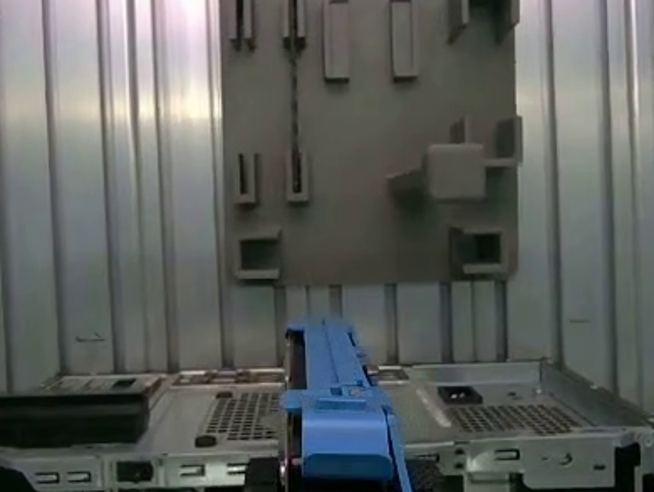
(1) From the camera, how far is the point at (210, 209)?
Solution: About 476 millimeters from the camera.
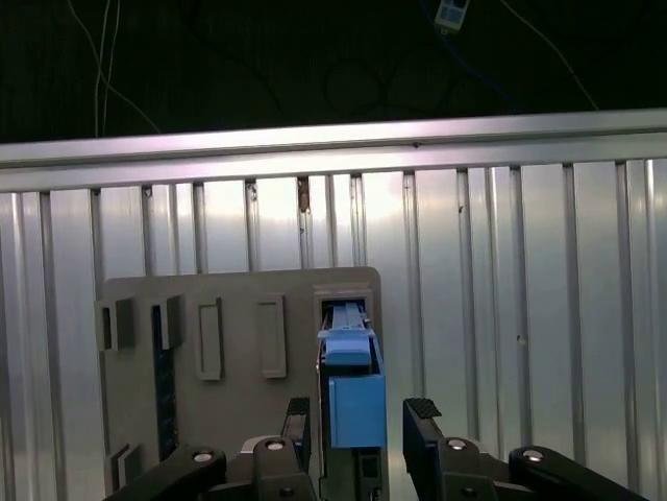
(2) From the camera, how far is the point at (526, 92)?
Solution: About 1127 millimeters from the camera.
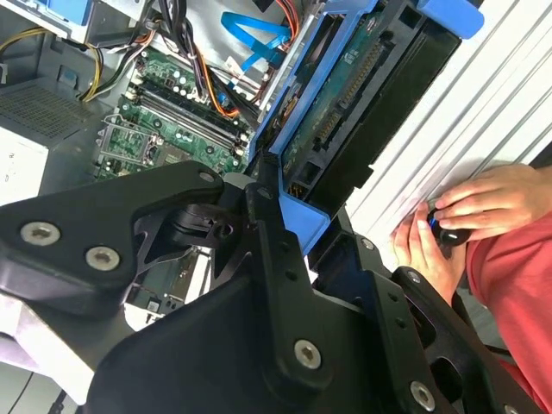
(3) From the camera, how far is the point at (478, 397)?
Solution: About 85 millimeters from the camera.
